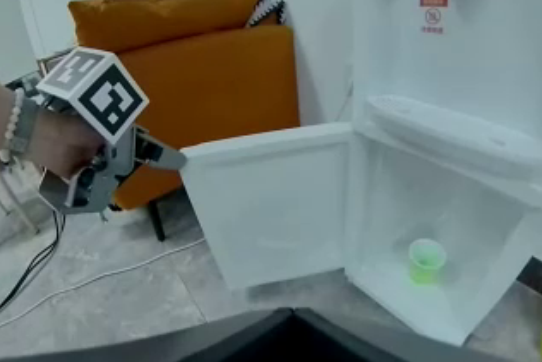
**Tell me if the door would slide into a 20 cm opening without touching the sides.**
No.

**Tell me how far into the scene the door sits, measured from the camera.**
Approximately 42.4 cm.

